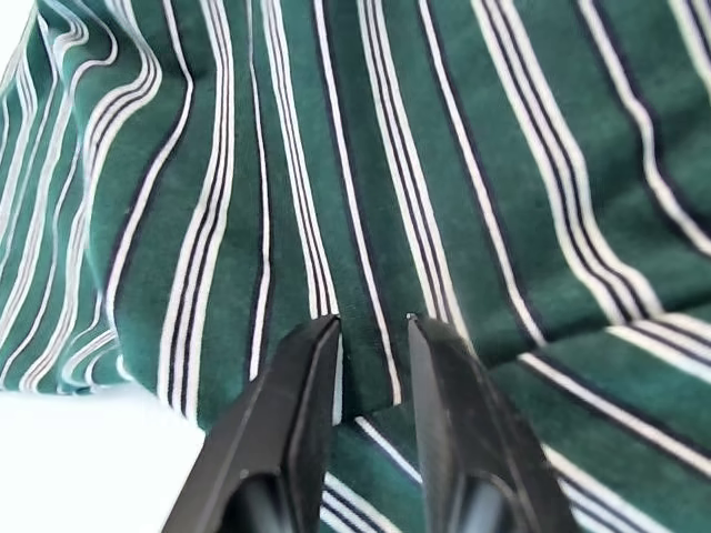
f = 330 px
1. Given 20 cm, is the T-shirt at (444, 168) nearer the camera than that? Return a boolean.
True
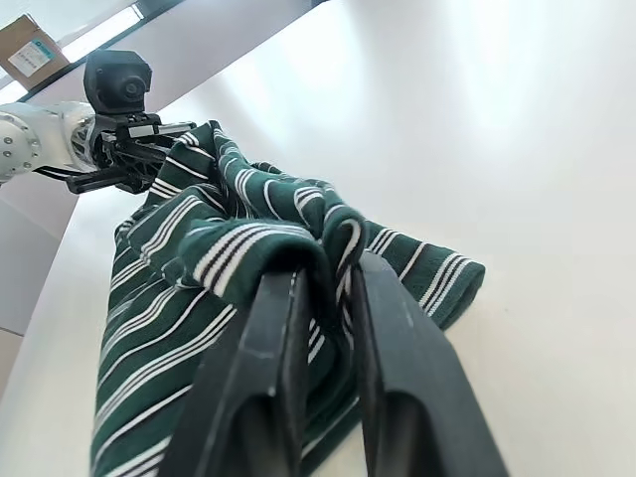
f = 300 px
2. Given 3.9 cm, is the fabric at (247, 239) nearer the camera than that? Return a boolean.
False
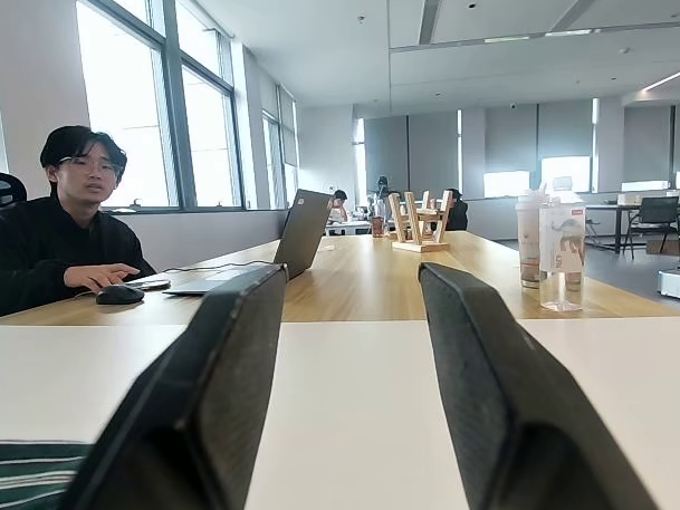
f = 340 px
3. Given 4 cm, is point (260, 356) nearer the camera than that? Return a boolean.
False
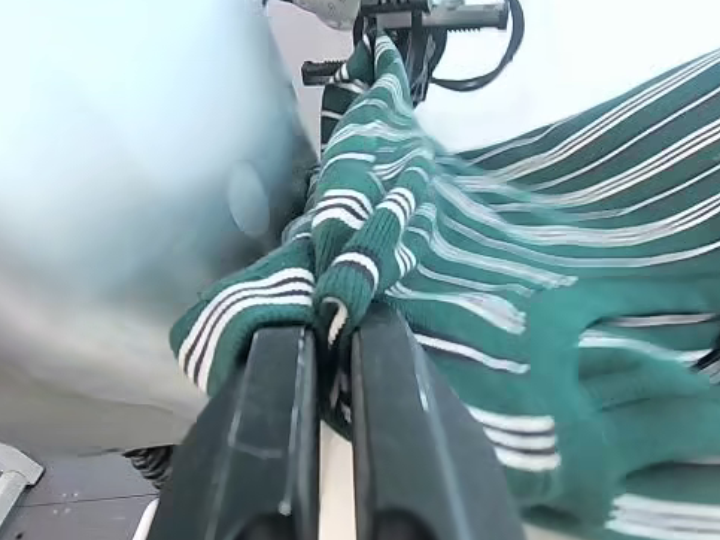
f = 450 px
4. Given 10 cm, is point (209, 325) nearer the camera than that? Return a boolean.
True
